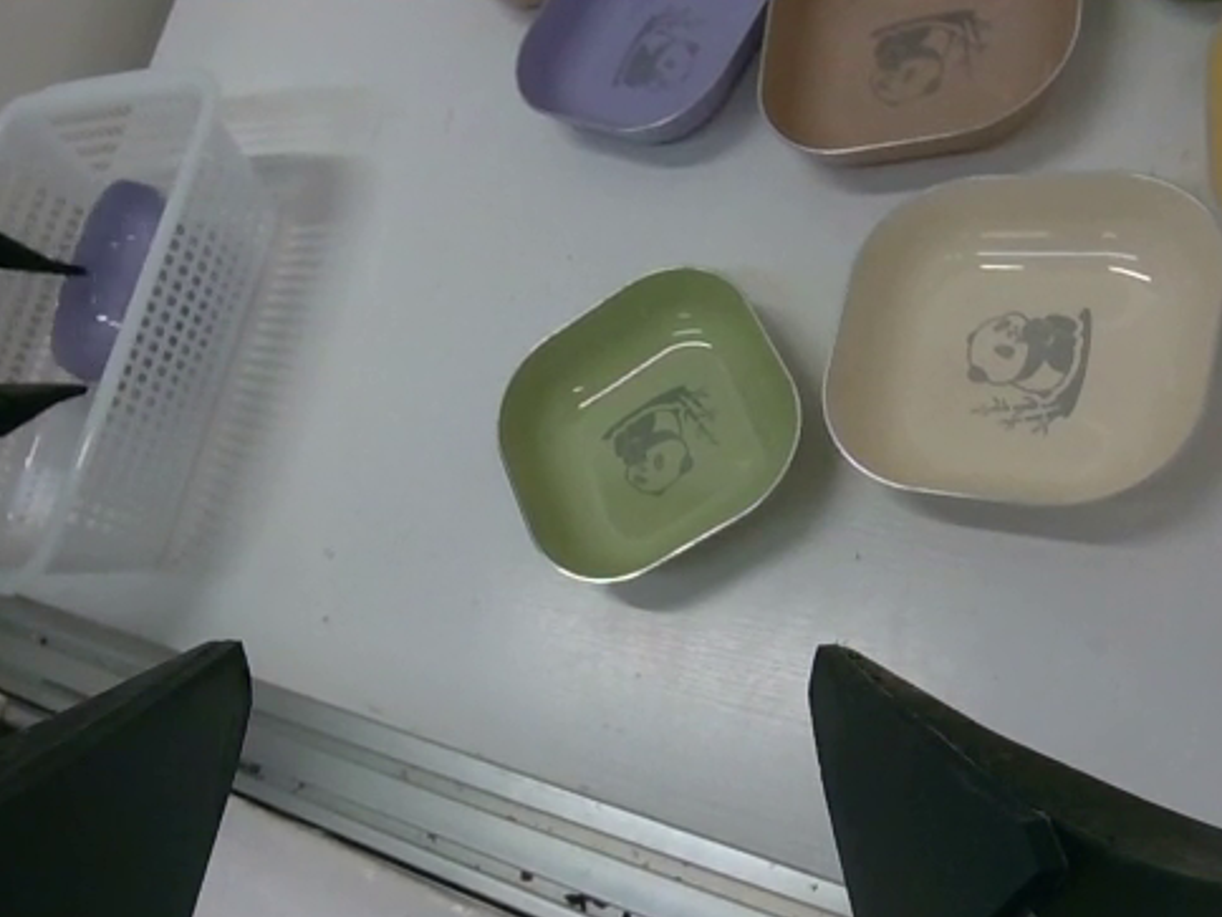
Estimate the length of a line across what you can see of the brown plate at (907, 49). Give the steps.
Physical size ≈ 14.1 cm
Edge pixels: (766, 53), (1069, 53)
Size in the image = 1069 - 766 = 303 px
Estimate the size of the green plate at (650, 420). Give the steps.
Physical size ≈ 14.2 cm
Edge pixels: (518, 497), (774, 350)
Size in the image = √((774 - 518)² + (497 - 350)²) = 295 px
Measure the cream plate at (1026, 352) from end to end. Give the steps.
Physical size ≈ 14.3 cm
Edge pixels: (844, 311), (1212, 357)
Size in the image = √((1212 - 844)² + (357 - 311)²) = 371 px
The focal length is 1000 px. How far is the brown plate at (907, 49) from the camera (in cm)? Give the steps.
Depth = focal length · physical size / size in the image = 1000 · 14.1 / 303 = 46.5 cm
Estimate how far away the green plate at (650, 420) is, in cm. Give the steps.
Depth = focal length · physical size / size in the image = 1000 · 14.2 / 295 = 48.1 cm
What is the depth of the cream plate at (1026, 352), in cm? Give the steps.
Depth = focal length · physical size / size in the image = 1000 · 14.3 / 371 = 38.5 cm
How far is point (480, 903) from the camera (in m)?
0.48
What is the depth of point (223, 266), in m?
0.65
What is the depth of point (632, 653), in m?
0.48
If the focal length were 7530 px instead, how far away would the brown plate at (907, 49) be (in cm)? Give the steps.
Depth = focal length · physical size / size in the image = 7530 · 14.1 / 303 = 350.4 cm
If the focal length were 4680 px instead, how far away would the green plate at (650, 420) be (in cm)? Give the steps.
Depth = focal length · physical size / size in the image = 4680 · 14.2 / 295 = 225.3 cm
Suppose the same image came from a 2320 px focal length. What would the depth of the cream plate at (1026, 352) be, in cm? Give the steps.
Depth = focal length · physical size / size in the image = 2320 · 14.3 / 371 = 89.4 cm
